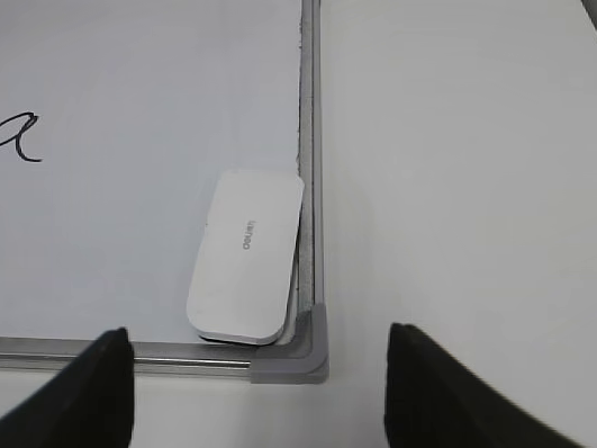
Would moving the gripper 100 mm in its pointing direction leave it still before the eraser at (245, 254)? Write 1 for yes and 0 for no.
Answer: 1
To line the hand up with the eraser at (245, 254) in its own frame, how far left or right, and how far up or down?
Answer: left: 3 mm; down: 80 mm
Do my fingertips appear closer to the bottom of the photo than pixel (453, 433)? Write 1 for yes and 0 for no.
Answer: 0
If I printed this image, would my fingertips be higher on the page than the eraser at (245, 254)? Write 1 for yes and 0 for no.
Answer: 0
